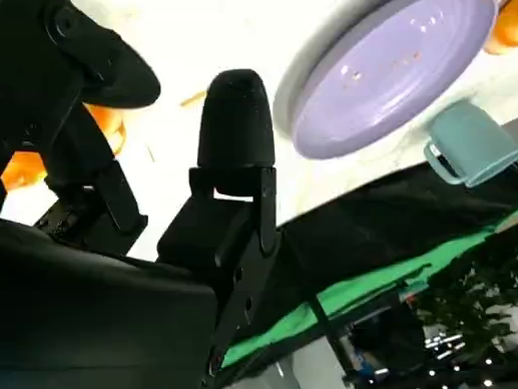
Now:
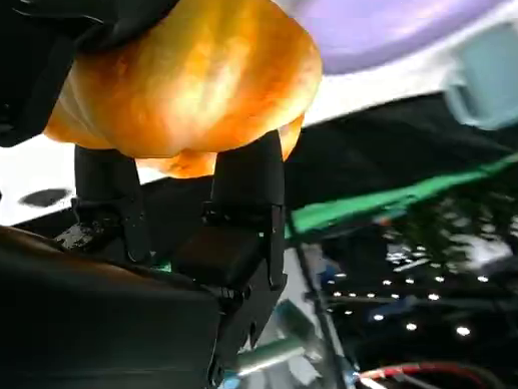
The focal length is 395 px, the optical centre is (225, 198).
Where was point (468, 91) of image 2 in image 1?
[445, 157]
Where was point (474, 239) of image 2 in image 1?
[511, 309]
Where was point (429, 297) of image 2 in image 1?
[483, 383]
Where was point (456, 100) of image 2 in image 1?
[439, 166]
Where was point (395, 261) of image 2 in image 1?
[434, 347]
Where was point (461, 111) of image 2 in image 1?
[446, 174]
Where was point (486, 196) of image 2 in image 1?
[510, 261]
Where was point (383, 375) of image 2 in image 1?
out of view
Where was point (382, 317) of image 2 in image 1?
out of view
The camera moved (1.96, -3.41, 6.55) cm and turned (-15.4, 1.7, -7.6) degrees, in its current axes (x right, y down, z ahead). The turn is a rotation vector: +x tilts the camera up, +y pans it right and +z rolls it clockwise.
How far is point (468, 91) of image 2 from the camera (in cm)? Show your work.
In image 1: (445, 157)
Lens distortion: small
Without the rotation = (445, 157) rotated by (15.4, -1.7, 7.6) degrees = (452, 77)
Disparity in x = 452 - 468 = -16 px
Pixels from centre = 452 - 225 = 227 px
Depth = (focal length * move right - pixels from centre * move ahead) / disparity = (395 * 1.96 - 227 * 6.55) / (-16) = (774.2 - 1486.85) / (-16) = -712.65 / (-16) = 44.5 cm
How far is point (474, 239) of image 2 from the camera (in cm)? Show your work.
In image 1: (511, 309)
Lens distortion: too large to triangulate
Depth: about 347.0 cm
